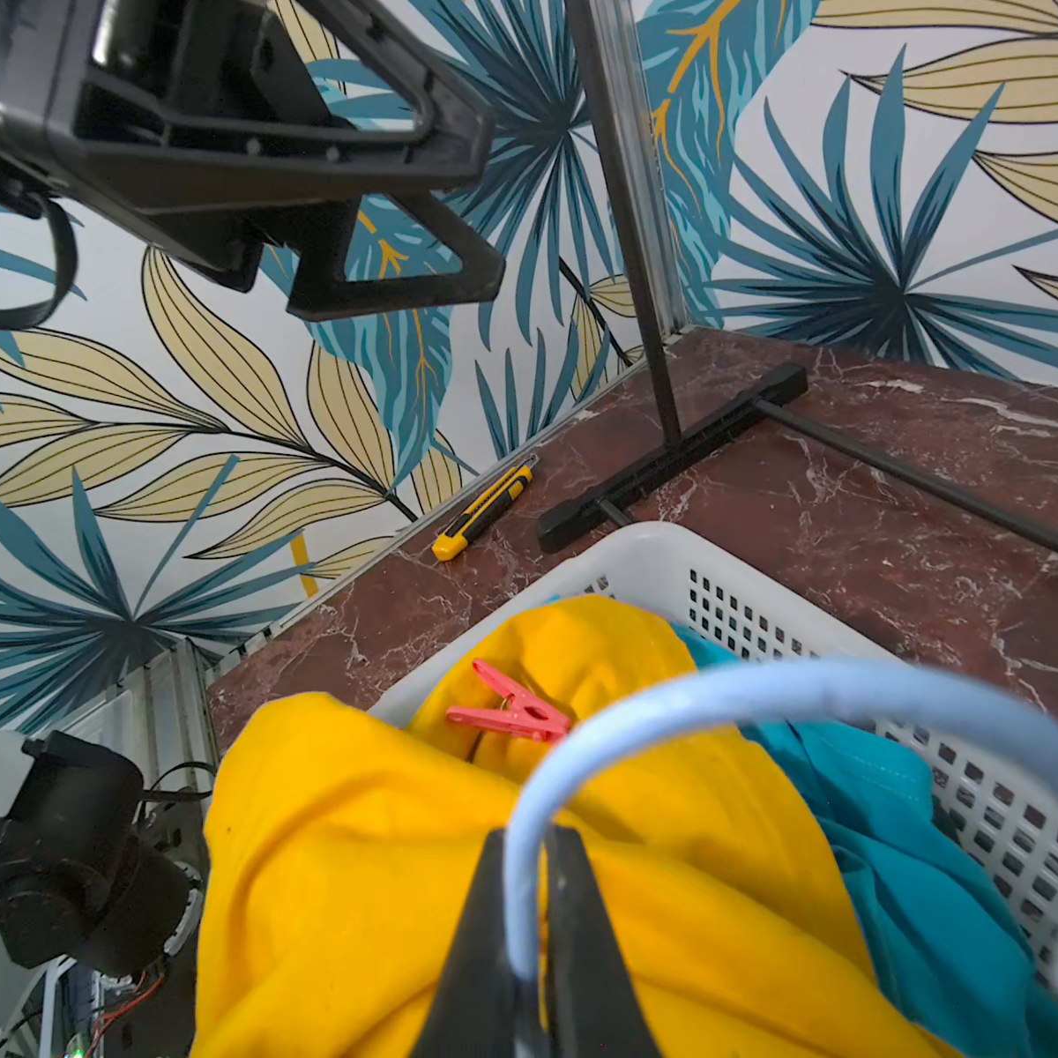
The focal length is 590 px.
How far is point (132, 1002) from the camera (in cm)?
36.7
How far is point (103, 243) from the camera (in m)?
0.505
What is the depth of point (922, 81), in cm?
47.9
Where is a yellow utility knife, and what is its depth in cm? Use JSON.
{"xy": [476, 519], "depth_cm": 60.9}
